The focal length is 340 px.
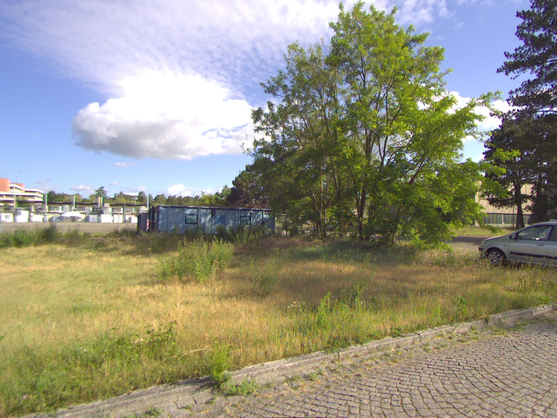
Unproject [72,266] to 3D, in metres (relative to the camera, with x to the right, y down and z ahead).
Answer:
(-5.77, 1.54, 9.95)

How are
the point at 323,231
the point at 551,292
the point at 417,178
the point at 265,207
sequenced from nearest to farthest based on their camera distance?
the point at 551,292, the point at 417,178, the point at 323,231, the point at 265,207

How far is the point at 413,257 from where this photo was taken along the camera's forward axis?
10934 millimetres

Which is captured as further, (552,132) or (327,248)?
(552,132)

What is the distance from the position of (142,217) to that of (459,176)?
19677 mm

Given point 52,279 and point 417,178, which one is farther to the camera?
point 417,178

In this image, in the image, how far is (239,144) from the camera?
2033cm

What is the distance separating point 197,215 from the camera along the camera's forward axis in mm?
18098

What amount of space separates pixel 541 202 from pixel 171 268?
5246 cm

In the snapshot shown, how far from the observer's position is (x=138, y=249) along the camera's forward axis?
41.8 feet

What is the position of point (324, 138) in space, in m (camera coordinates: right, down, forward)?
(2.04, -3.02, 15.10)

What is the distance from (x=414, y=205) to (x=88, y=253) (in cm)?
1120

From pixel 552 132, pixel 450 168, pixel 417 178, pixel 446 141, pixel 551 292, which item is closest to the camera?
pixel 551 292

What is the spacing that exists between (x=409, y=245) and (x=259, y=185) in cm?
662

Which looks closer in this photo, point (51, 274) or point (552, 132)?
point (51, 274)

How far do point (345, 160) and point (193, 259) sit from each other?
6317 millimetres

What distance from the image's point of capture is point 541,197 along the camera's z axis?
45943mm

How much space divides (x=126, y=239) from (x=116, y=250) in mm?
1580

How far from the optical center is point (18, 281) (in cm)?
753

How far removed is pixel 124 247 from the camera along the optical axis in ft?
45.3

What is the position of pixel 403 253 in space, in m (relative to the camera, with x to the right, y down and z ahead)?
(4.30, 1.45, 11.50)

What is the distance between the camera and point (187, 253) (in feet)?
26.9

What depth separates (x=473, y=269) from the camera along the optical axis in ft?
29.6
